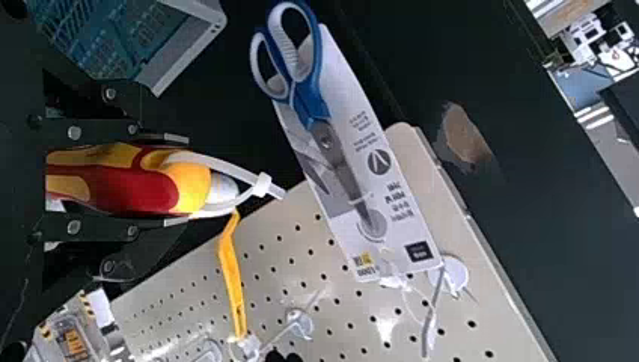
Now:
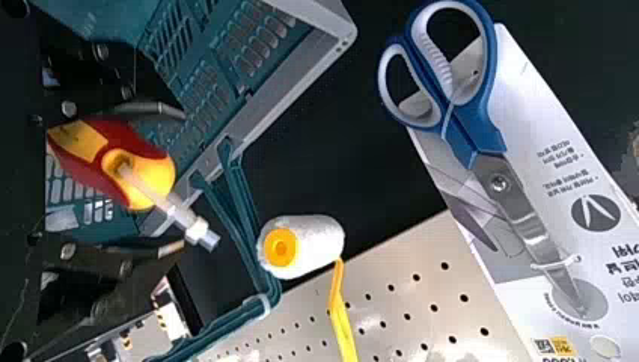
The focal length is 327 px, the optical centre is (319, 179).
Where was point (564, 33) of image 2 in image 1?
[404, 34]
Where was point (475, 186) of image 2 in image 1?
[314, 145]
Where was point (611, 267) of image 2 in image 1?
[387, 199]
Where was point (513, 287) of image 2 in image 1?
[339, 220]
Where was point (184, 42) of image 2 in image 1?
[85, 10]
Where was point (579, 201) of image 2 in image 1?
[371, 154]
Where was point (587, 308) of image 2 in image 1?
[377, 229]
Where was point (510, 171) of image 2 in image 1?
[331, 132]
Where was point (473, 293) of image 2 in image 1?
[338, 237]
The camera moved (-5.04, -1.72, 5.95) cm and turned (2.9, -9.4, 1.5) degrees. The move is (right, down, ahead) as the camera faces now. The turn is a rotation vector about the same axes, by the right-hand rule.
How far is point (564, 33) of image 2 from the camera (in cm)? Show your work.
In image 1: (404, 34)
Lens distortion: small
Without the rotation = (404, 34) rotated by (-2.9, 9.4, -1.5) degrees = (458, 43)
Shift in x = 458 − 564 = -106 px
Pixels from centre = 458 − 319 = 139 px
Depth = (focal length × move right − pixels from centre × move ahead) / shift = (327 × (-5.04) − 139 × 5.95) / (-106) = (-1648.08 − 827.05) / (-106) = -2475.13 / (-106) = 23.4 cm
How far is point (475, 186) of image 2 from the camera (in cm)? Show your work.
In image 1: (314, 145)
Lens distortion: small
Without the rotation = (314, 145) rotated by (-2.9, 9.4, -1.5) degrees = (367, 161)
Shift in x = 367 − 475 = -108 px
Pixels from centre = 367 − 319 = 48 px
Depth = (focal length × move right − pixels from centre × move ahead) / shift = (327 × (-5.04) − 48 × 5.95) / (-108) = (-1648.08 − 285.6) / (-108) = -1933.68 / (-108) = 17.9 cm
